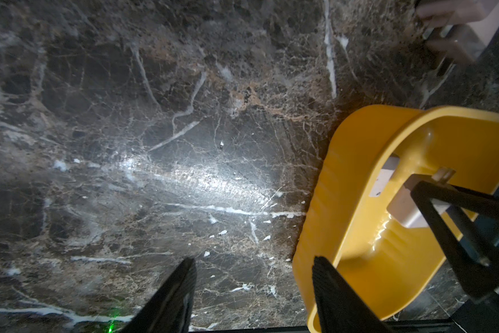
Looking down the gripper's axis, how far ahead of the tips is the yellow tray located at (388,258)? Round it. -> about 5 in
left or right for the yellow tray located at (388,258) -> right
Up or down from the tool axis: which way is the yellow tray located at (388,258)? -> down
